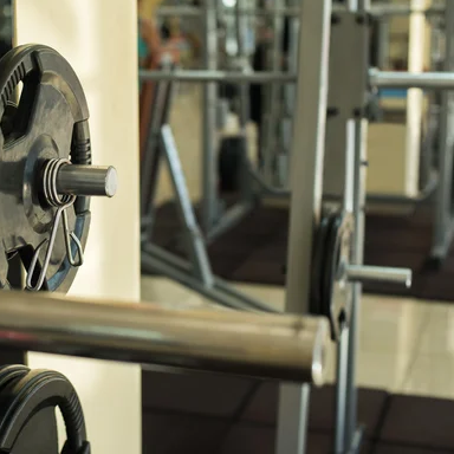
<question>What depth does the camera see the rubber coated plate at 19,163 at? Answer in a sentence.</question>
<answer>It's roughly 203 centimeters from the lens.</answer>
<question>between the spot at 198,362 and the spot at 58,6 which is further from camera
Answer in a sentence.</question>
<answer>The spot at 58,6 is further away.</answer>
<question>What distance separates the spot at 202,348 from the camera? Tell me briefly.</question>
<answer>Around 182 centimeters.</answer>
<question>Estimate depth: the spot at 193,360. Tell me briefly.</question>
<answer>Roughly 182 centimeters from the viewpoint.</answer>
